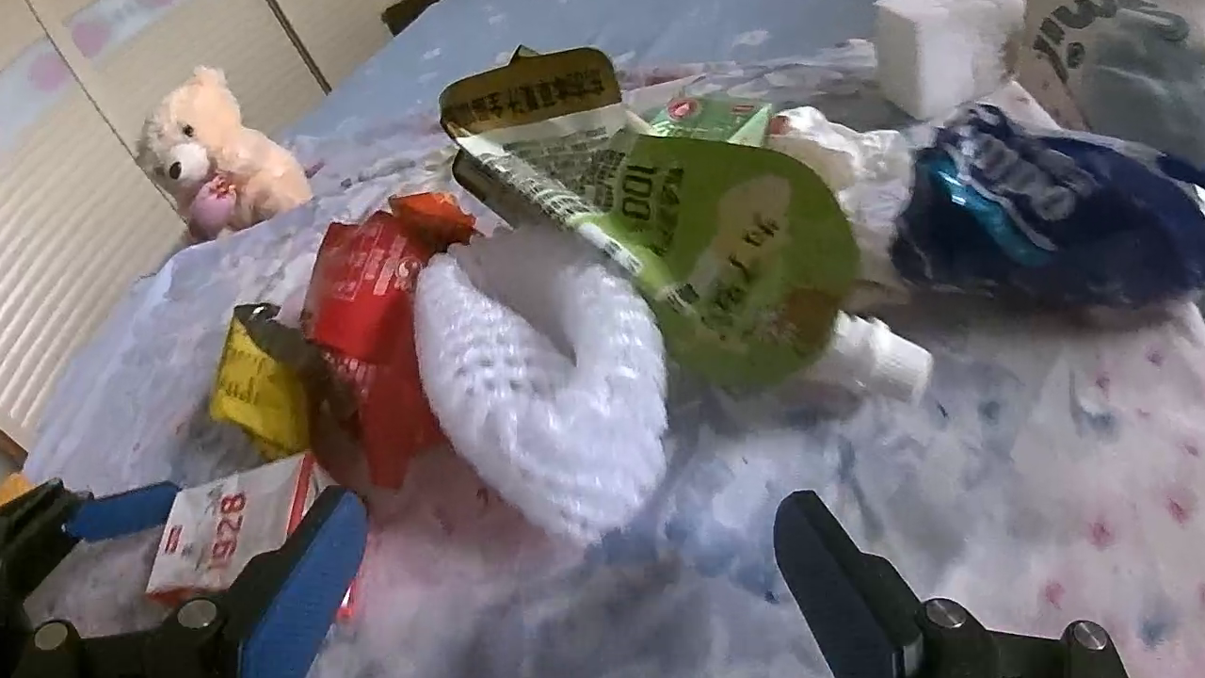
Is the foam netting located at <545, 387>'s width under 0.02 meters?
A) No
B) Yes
A

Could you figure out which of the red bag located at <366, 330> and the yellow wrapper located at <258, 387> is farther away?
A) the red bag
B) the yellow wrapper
B

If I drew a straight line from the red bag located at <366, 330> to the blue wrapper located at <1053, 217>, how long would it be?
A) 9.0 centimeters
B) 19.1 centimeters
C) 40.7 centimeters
B

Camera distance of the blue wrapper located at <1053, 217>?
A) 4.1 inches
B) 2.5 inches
A

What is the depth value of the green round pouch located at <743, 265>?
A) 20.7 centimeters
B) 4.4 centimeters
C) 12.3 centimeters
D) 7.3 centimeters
C

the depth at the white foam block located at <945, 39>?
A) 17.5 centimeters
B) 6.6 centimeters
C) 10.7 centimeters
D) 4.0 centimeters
A

